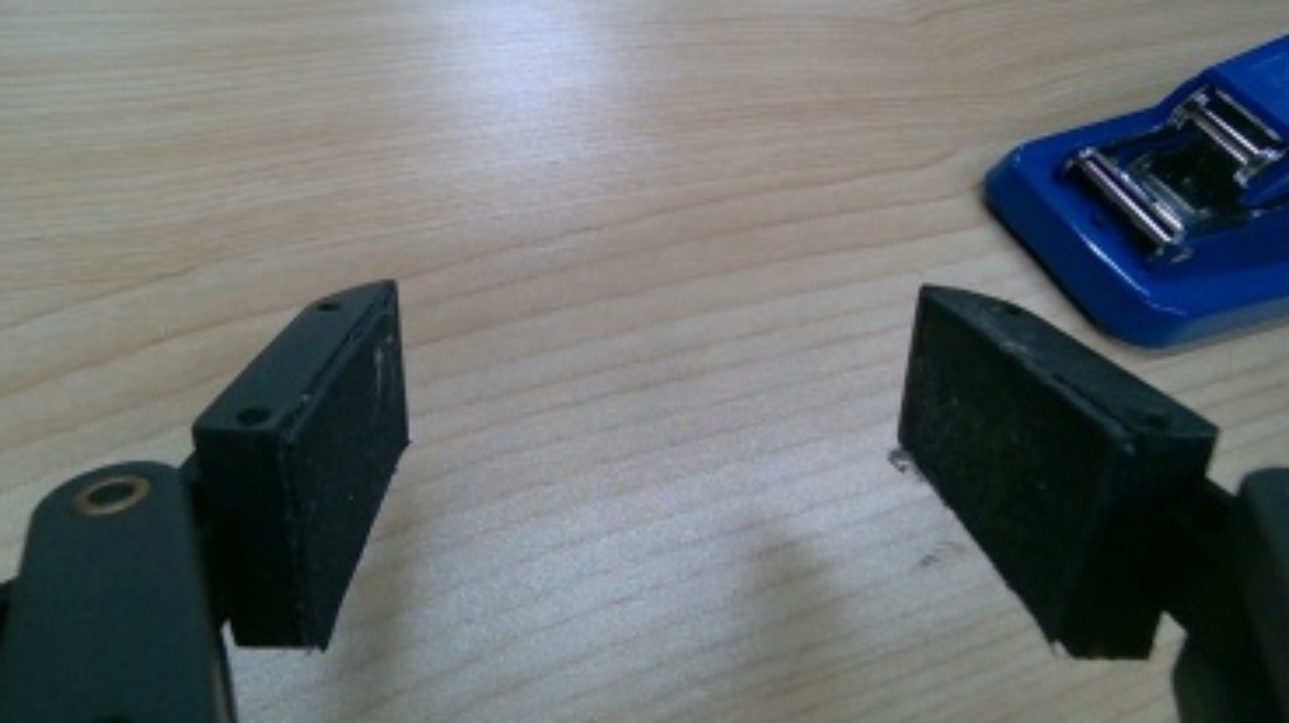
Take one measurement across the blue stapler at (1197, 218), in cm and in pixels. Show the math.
True span ≈ 4.5 cm
Edges: (1152, 110), (1242, 326)
Apparent span = √((1242 - 1152)² + (326 - 110)²) = 234 px
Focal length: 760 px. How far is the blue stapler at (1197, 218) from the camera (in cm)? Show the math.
Distance from the camera = focal length · true span / apparent span = 760 · 4.5 / 234 = 14.6 cm
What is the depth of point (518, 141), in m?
0.161
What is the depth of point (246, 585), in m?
0.066
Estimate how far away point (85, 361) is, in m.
0.122
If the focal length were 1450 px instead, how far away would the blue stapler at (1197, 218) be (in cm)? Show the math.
Distance from the camera = focal length · true span / apparent span = 1450 · 4.5 / 234 = 27.9 cm
